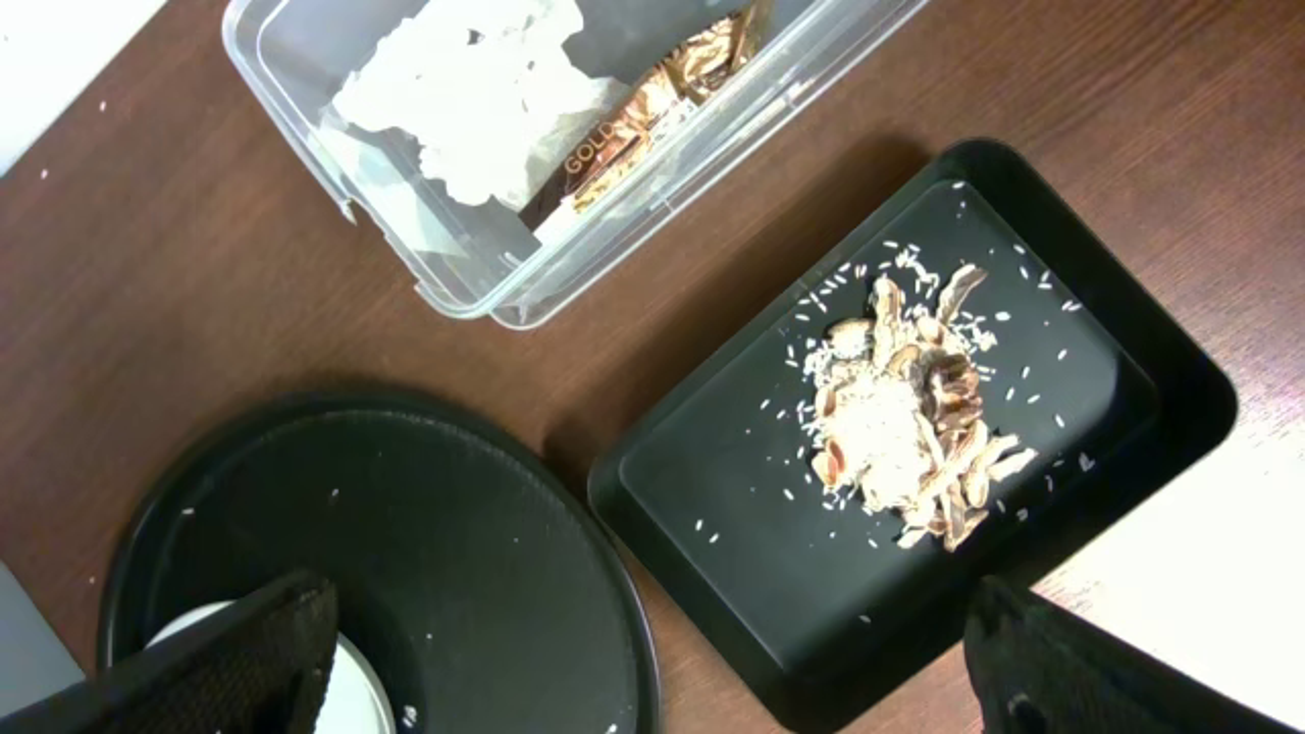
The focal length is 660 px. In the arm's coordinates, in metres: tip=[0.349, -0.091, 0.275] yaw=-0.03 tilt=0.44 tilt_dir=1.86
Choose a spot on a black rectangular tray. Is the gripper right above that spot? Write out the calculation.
Black rectangular tray: pixel (826, 610)
Going straight down, the gripper lands at: (721, 419)
Offset right in the picture ~ 0.059 m
Offset up in the picture ~ -0.105 m
Picture right, in the arm's axes = (cos(yaw), sin(yaw)) = (cos(-0.03), sin(-0.03)) = (1.000, -0.030)
Picture up, in the arm's axes = (-sin(yaw), cos(yaw)) = (0.030, 1.000)
Move = offset right * picture right + offset up * picture up = 0.059 * (1.000, -0.030) + (-0.105) * (0.030, 1.000) = (0.056, -0.107) m
New position = tip + move = (0.349, -0.091) + (0.056, -0.107) = (0.405, -0.198) m
Distance to move = sqrt(0.056**2 + (-0.107)**2) = 0.121 m
Lined up (within 0.02 m)? 0.121 >= 0.02, so no
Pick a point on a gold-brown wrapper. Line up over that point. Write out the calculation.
Gold-brown wrapper: pixel (700, 64)
Going straight down, the gripper lands at: (721, 419)
Offset right in the picture ~ -0.012 m
Offset up in the picture ~ 0.185 m
Picture right, in the arm's axes = (cos(yaw), sin(yaw)) = (cos(-0.03), sin(-0.03)) = (1.000, -0.030)
Picture up, in the arm's axes = (-sin(yaw), cos(yaw)) = (0.030, 1.000)
Move = offset right * picture right + offset up * picture up = -0.012 * (1.000, -0.030) + 0.185 * (0.030, 1.000) = (-0.006, 0.185) m
New position = tip + move = (0.349, -0.091) + (-0.006, 0.185) = (0.343, 0.094) m
Distance to move = sqrt((-0.006)**2 + 0.185**2) = 0.185 m
Lined up already (within 0.02 m)? 0.185 >= 0.02, so no
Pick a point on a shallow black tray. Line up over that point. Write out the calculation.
Shallow black tray: pixel (370, 488)
Going straight down, the gripper lands at: (721, 419)
Offset right in the picture ~ -0.215 m
Offset up in the picture ~ -0.047 m
Picture right, in the arm's axes = (cos(yaw), sin(yaw)) = (cos(-0.03), sin(-0.03)) = (1.000, -0.030)
Picture up, in the arm's axes = (-sin(yaw), cos(yaw)) = (0.030, 1.000)
Move = offset right * picture right + offset up * picture up = -0.215 * (1.000, -0.030) + (-0.047) * (0.030, 1.000) = (-0.216, -0.041) m
New position = tip + move = (0.349, -0.091) + (-0.216, -0.041) = (0.133, -0.132) m
Distance to move = sqrt((-0.216)**2 + (-0.041)**2) = 0.220 m
Lined up already (within 0.02 m)? 0.220 >= 0.02, so no
